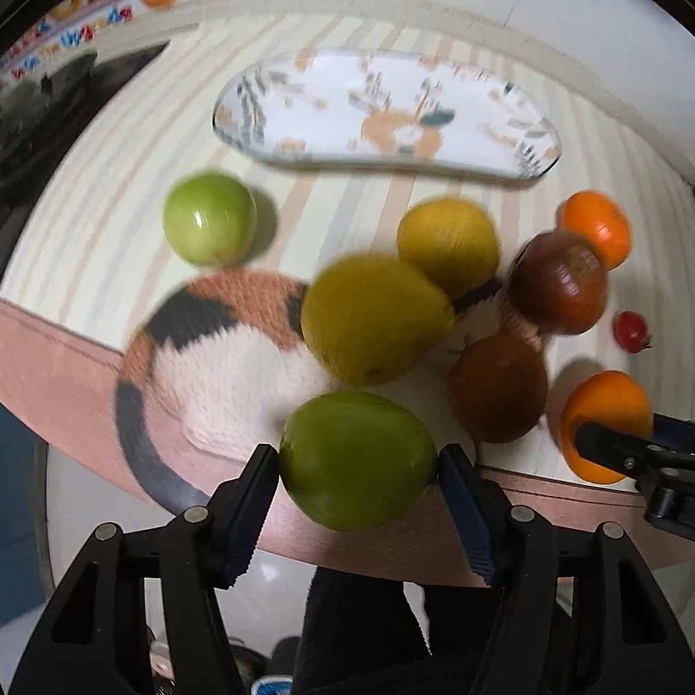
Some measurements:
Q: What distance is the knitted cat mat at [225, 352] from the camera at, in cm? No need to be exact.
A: 19 cm, roughly.
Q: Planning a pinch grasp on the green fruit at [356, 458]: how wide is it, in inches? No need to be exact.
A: Something like 2 in.
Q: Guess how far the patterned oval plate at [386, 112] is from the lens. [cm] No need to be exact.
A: The depth is 21 cm.
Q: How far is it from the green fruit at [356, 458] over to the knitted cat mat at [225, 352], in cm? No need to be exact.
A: It comes to 12 cm.
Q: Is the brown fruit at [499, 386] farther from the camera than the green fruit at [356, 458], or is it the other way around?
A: Farther: the brown fruit
